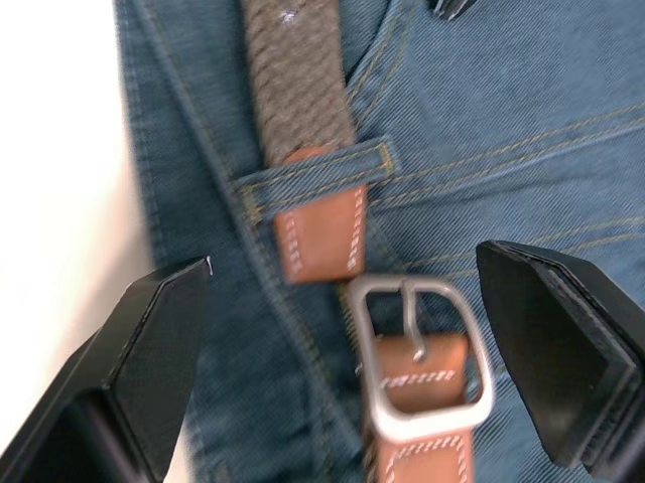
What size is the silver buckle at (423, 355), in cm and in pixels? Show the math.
Actual size ~ 4.0 cm
Opposite edges: (408, 276), (438, 434)
Apparent size = sqrt((438 - 408)**2 + (434 - 276)**2) = 161 px
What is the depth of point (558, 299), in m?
0.07
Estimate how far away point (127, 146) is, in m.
0.11
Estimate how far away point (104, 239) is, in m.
0.10
